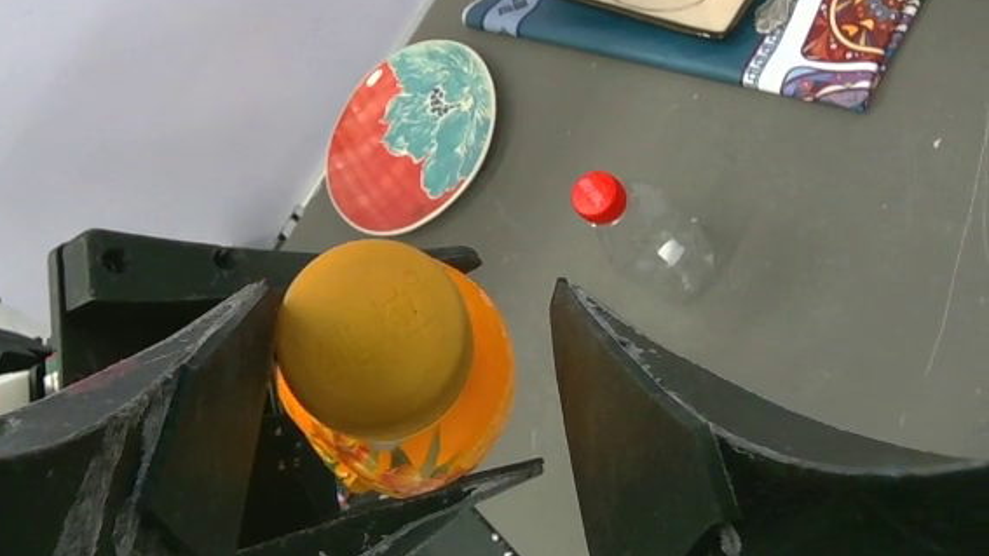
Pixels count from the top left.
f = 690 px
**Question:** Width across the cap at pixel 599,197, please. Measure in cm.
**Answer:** I'd put it at 3 centimetres.

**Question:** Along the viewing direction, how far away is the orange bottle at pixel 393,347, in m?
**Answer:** The orange bottle at pixel 393,347 sits about 0.13 metres away.

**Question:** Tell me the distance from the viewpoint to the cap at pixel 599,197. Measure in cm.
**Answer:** 39 centimetres.

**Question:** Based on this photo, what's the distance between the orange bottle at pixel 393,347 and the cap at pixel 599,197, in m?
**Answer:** 0.28 metres

